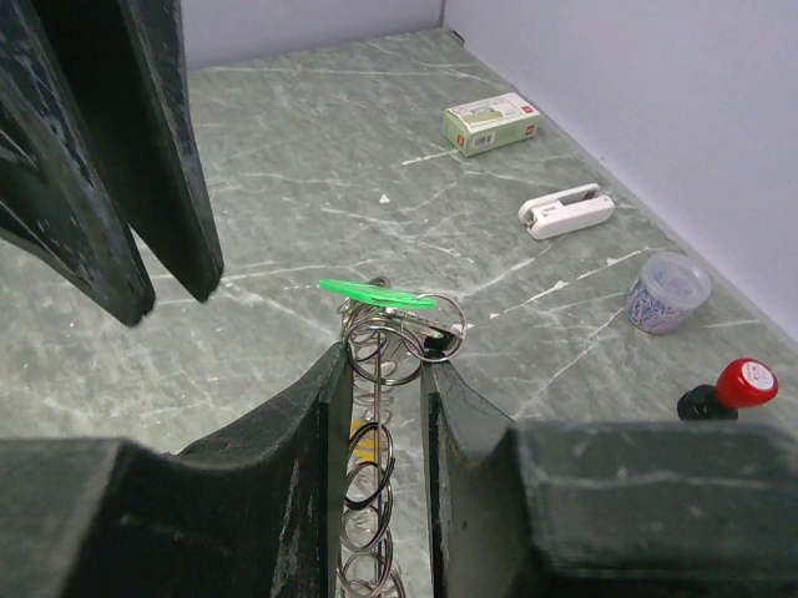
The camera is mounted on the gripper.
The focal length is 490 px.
The arm must reach the green key at column 375, row 295, starting from the white stapler; which direction across the image is that, left or right? Left
Which sideways nudge to the green key at column 375, row 295 is the risky one with the white stapler nearby, left or right from the camera's view? Right
Were both items moved onto the same ray from the camera without changing their distances, which would be the occluded one, the green key at column 375, row 295 or the white stapler? The white stapler
Does the white stapler fall short of being as close to the camera as the green key at column 375, row 295? Yes
